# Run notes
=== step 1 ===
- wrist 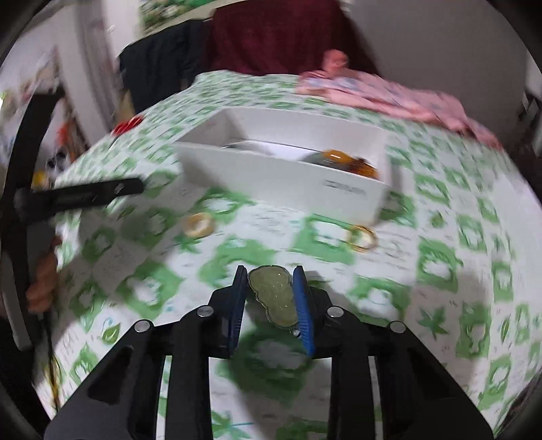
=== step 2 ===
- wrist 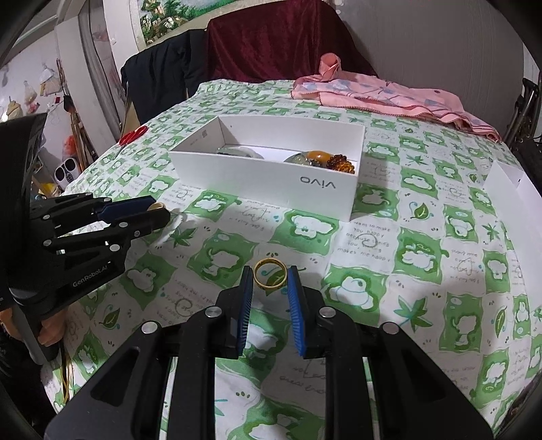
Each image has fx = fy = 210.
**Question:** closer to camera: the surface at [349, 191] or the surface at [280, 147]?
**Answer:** Pretty sure it's the surface at [349, 191].

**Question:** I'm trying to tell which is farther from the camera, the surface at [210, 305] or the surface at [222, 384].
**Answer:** The more distant is the surface at [210, 305].

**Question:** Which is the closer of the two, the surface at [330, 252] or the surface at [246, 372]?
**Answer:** The nearer one is the surface at [246, 372].

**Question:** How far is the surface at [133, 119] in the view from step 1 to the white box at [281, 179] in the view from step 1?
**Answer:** About 0.484m, straight-line.

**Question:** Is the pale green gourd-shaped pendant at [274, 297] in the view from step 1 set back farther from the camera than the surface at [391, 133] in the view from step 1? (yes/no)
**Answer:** No.

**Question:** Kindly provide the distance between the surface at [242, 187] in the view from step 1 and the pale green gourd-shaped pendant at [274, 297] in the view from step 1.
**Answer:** They're about 0.098m apart.

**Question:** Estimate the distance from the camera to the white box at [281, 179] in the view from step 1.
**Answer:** 0.150m from the camera.

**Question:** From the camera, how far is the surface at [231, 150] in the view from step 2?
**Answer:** I'd estimate 0.232m.

